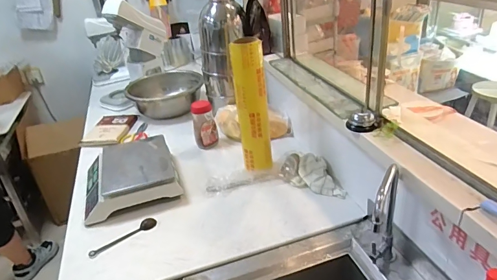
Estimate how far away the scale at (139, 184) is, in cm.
135.6
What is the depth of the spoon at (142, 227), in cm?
112.7
